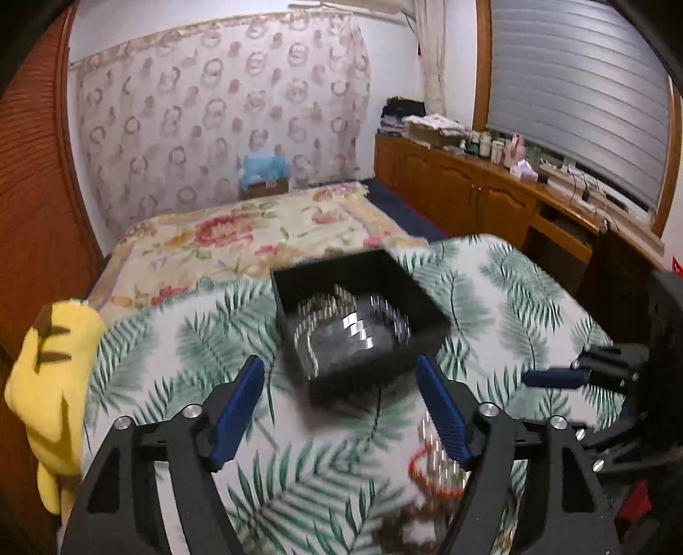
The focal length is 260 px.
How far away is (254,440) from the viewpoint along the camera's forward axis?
0.584ft

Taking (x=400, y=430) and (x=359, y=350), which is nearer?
(x=400, y=430)

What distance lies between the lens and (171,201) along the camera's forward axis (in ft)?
5.33

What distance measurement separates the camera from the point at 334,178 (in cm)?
207.7

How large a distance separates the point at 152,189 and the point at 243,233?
4.052ft

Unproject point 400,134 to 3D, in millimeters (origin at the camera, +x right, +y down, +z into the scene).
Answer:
(476, -1260, 1816)

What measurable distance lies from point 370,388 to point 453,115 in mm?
2218

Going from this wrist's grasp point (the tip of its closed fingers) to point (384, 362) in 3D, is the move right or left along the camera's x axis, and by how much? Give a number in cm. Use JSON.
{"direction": "right", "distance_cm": 3.3}

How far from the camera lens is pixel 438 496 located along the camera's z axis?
0.14 metres

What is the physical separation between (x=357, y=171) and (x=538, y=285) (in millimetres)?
2052

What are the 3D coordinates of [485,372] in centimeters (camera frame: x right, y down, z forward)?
(14.5, 8.2, 22.7)

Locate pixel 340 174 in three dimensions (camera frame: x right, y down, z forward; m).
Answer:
(-0.007, -0.984, 2.071)

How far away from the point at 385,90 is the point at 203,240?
1941 mm

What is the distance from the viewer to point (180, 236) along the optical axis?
991 mm

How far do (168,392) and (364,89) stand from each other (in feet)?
7.58

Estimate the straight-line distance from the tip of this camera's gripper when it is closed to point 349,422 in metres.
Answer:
0.10

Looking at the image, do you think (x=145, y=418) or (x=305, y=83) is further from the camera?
(x=305, y=83)

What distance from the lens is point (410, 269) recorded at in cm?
35.2

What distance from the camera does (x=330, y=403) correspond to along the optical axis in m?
0.21

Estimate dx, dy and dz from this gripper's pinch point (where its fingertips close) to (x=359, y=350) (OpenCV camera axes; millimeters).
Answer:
(17, 22, 116)

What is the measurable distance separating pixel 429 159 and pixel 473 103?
2.172 feet

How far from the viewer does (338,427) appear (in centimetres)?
19.1

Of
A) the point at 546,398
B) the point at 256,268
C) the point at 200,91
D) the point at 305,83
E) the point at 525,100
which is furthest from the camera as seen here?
the point at 305,83

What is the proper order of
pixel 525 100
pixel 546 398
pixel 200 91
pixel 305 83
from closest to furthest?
pixel 546 398 < pixel 525 100 < pixel 200 91 < pixel 305 83

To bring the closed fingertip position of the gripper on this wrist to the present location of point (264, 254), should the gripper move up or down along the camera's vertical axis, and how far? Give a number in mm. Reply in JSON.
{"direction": "up", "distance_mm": 161}

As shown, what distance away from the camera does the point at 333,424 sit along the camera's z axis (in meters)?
0.19
